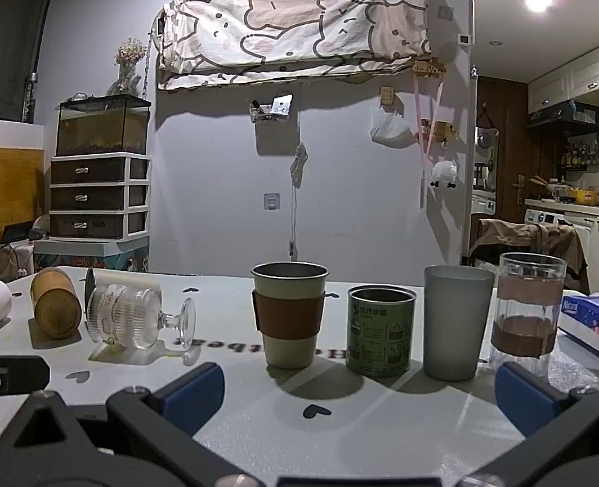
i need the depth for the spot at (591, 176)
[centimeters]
269.1 centimeters.
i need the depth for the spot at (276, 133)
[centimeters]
139.7 centimeters.
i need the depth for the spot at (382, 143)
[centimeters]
135.1 centimeters.
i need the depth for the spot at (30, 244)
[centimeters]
128.1 centimeters.
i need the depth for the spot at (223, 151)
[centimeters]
143.3 centimeters.
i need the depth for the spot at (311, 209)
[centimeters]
142.0 centimeters.
